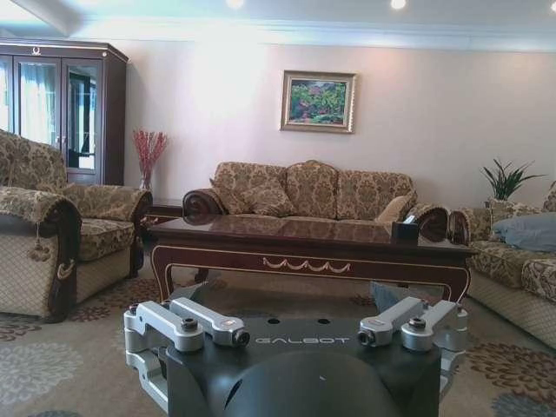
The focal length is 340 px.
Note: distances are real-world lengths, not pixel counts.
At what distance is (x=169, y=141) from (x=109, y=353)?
9.379ft

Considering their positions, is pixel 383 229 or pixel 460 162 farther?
pixel 460 162

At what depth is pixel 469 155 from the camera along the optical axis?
3.678 metres

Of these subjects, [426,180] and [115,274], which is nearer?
[115,274]

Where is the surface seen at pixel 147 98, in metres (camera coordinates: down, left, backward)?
(-1.286, 1.448, -3.879)

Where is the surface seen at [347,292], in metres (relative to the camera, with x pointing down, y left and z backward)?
(0.605, -0.543, -2.522)

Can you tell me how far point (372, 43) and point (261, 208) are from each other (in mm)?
2193

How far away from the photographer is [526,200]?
11.830 feet

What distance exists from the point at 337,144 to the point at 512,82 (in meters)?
1.954

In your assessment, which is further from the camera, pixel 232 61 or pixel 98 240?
pixel 232 61

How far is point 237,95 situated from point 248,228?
229.1cm

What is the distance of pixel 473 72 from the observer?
361.6 cm

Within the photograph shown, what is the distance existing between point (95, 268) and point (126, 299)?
266mm

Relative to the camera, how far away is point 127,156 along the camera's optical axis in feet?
12.971

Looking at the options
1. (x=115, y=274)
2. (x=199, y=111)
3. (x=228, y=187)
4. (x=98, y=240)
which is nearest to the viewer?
(x=98, y=240)

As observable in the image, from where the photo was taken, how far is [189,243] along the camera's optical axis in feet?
5.971

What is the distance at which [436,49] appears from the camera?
11.893 feet

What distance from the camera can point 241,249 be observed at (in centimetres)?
180.4

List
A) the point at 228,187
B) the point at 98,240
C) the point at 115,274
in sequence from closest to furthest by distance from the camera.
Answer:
the point at 98,240 < the point at 115,274 < the point at 228,187

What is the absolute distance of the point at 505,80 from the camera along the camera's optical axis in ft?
11.820

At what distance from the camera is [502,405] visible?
1278 millimetres

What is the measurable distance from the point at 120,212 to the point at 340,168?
7.729ft

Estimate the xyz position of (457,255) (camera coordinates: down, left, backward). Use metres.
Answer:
(0.229, -0.934, -1.722)
